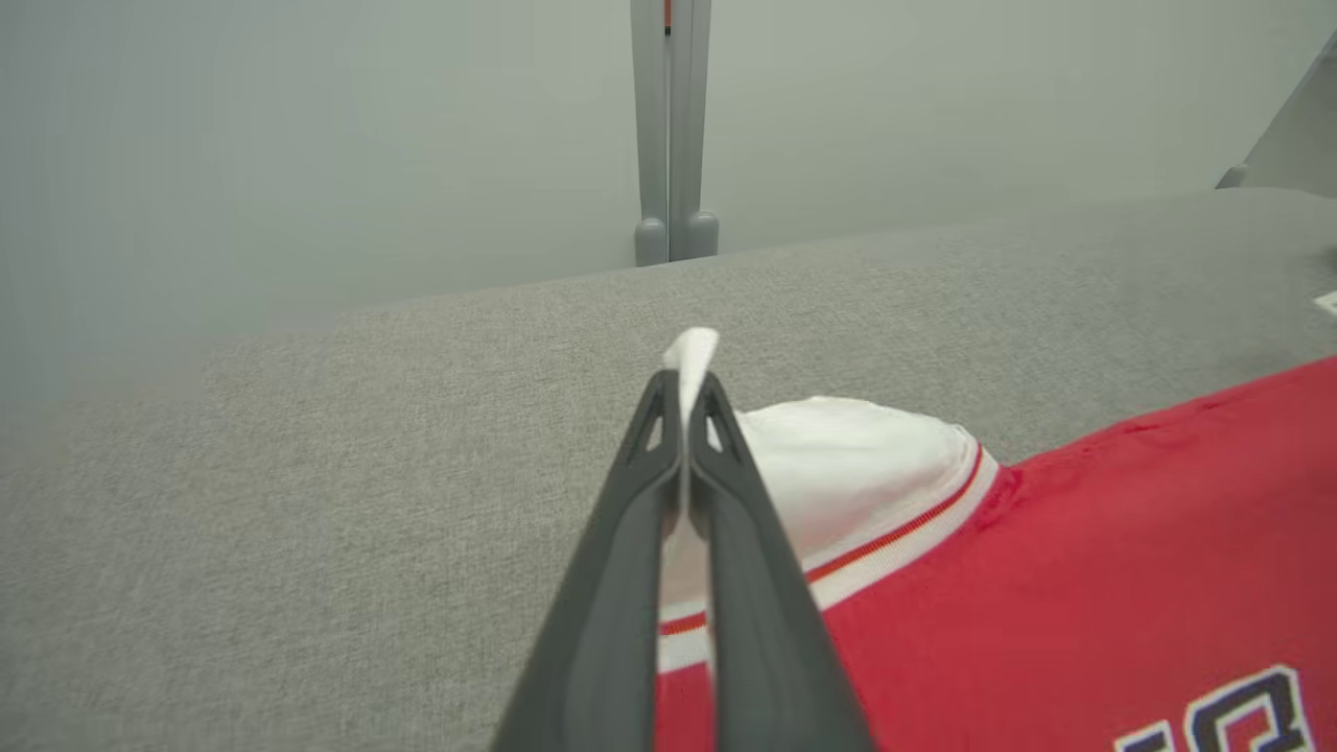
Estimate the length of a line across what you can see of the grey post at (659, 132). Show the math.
Real span: about 7.3 cm
Endpoints: (636, 133), (703, 132)
Span in pixels = sqrt((703 - 636)^2 + (133 - 132)^2) = 67 px
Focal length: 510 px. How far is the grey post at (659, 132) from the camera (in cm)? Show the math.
Distance = focal length * real span / span in pixels = 510 * 7.3 / 67 = 55.6 cm
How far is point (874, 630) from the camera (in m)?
0.152
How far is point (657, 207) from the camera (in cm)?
60.2
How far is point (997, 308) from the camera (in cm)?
27.4
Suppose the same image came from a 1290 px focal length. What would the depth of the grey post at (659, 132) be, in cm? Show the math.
Distance = focal length * real span / span in pixels = 1290 * 7.3 / 67 = 140.6 cm
